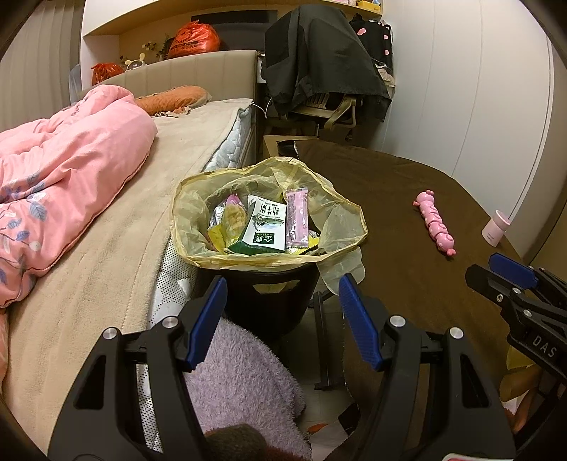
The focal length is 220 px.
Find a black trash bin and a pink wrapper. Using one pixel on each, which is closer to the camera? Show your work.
Black trash bin: pixel (269, 305), depth ≈ 29.6 cm
Pink wrapper: pixel (297, 216), depth ≈ 33.4 cm
Comparison: 29.6 < 33.4
Answer: black trash bin
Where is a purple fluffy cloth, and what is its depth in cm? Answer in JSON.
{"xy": [241, 372], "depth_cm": 20.0}
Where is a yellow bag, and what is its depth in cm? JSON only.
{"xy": [191, 213], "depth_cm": 28.3}
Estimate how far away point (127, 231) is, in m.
0.244
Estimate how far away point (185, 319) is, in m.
0.075
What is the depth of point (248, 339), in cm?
25.0
